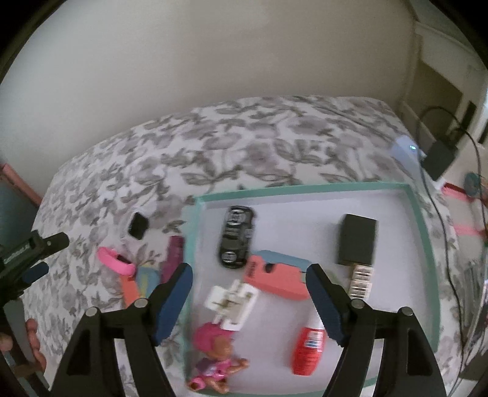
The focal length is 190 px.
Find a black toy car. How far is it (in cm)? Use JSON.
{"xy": [236, 237], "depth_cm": 19.5}
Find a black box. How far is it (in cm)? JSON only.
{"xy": [357, 235], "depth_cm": 17.1}
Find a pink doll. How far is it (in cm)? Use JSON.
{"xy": [213, 357], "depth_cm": 13.8}
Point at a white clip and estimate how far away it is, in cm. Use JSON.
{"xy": [232, 299], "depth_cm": 15.2}
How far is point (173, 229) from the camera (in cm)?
24.8
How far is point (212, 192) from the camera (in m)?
0.264
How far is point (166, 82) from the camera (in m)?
0.360
